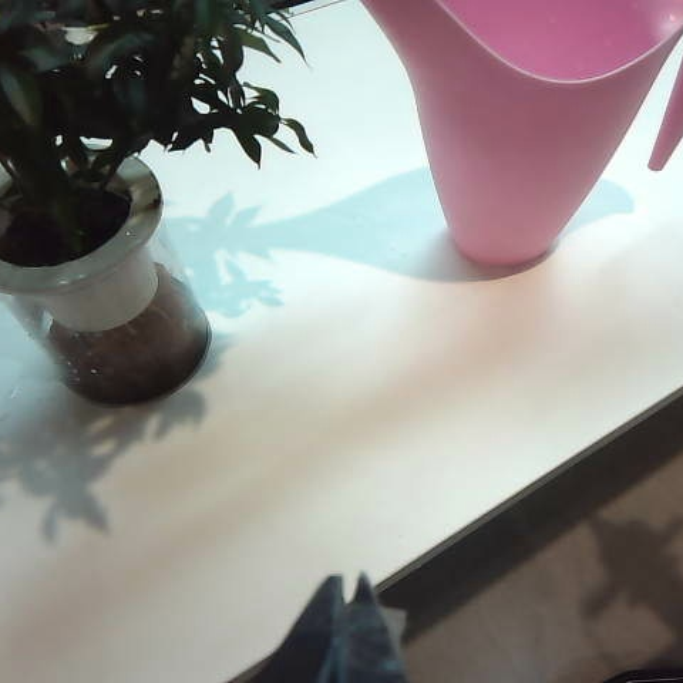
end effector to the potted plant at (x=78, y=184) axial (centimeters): 28.8
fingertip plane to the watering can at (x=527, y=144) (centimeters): 32.2
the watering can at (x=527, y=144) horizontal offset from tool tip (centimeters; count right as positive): 7.4
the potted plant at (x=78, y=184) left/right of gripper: left
